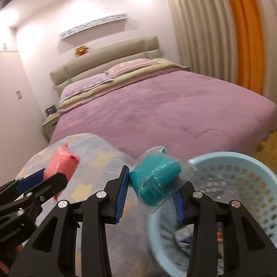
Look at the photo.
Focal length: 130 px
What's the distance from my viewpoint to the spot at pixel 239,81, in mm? Its depth is about 1204mm.
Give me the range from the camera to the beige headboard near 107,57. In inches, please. 68in or so.
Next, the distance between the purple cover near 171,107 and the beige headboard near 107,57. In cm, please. Around 158cm.
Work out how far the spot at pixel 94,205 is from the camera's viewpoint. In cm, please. Depth: 7cm.
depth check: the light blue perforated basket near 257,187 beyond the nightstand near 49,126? no
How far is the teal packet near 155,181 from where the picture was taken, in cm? It's about 8cm away.
